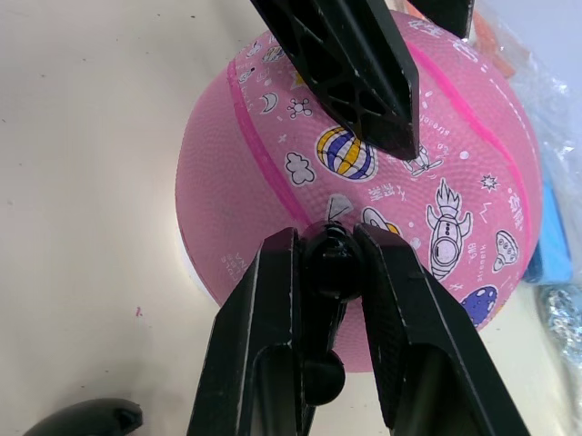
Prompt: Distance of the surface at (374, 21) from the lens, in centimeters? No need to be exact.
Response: 8 centimeters

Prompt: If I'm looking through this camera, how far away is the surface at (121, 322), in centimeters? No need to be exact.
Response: 19 centimeters

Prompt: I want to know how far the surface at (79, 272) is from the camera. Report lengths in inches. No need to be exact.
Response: 7 inches

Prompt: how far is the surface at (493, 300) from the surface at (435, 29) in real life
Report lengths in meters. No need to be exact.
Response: 0.10 meters

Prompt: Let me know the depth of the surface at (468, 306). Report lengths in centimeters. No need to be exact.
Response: 12 centimeters

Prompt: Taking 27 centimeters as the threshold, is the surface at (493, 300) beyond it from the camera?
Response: nope

